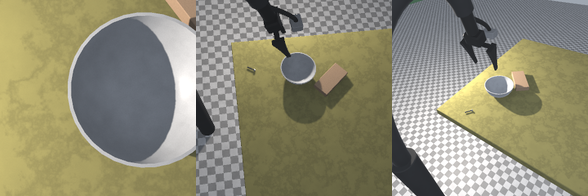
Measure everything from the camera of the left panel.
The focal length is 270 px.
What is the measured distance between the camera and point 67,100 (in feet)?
0.94

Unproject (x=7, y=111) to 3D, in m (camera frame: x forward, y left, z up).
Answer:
(0.291, 0.094, -0.014)

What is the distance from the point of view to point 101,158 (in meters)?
0.28

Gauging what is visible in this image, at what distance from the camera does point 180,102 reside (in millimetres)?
269

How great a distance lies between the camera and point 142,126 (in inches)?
10.78

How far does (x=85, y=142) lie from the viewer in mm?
282

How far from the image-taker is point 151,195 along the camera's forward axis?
0.27 metres

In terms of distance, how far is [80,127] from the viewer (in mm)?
232

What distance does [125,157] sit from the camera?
236mm

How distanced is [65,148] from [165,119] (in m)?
0.11

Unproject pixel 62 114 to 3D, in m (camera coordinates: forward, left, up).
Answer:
(0.286, 0.037, -0.017)

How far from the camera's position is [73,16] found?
294 mm

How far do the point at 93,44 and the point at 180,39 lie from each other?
0.08 metres

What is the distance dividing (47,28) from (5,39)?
46 mm

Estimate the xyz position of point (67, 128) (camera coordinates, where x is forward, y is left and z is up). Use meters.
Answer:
(0.285, 0.032, -0.032)
